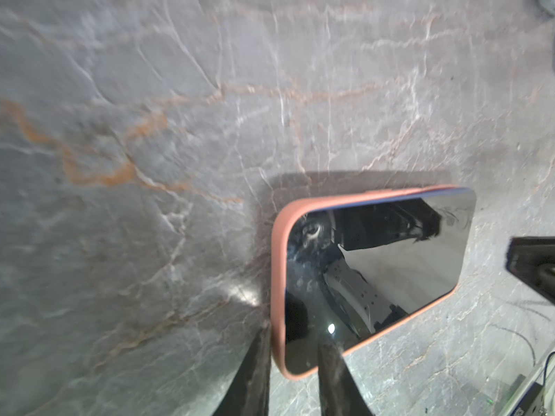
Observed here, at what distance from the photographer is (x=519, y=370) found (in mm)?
297

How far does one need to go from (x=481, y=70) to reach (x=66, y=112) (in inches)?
9.68

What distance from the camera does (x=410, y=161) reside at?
13.7cm

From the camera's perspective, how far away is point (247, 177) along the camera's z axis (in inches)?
3.60

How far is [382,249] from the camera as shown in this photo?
11.4cm

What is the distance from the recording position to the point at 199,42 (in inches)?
3.09

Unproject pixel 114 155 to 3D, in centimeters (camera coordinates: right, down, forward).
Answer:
(-4.8, -1.5, 7.2)

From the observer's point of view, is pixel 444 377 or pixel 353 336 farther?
pixel 444 377

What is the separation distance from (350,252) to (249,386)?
2.47 inches

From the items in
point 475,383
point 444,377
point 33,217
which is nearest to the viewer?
point 33,217

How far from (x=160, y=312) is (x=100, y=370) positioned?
0.021 meters

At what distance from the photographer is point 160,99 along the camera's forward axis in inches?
2.97

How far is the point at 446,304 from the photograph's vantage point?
178 millimetres

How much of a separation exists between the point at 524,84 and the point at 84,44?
33.0 centimetres

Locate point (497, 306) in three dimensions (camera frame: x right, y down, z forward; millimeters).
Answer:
(233, 97, 232)

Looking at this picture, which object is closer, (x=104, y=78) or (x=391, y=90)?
(x=104, y=78)

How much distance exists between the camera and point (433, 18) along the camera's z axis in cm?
13.3

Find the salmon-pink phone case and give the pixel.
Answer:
[277,288]
